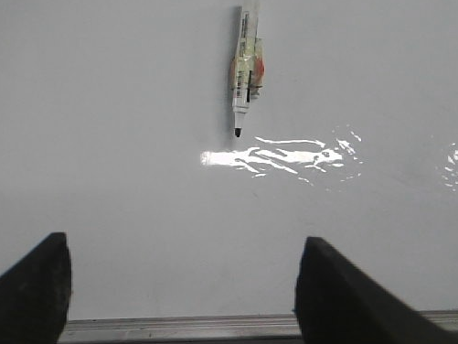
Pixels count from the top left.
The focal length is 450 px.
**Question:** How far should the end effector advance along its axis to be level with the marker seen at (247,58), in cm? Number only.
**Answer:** 29.0

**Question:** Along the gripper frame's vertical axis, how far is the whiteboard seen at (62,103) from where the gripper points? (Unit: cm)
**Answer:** down: 4.2

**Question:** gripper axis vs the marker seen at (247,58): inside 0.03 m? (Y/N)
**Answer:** N.

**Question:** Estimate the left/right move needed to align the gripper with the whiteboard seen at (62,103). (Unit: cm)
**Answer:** left: 10.7

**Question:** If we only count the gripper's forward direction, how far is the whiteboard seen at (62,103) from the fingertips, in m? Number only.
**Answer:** 0.295

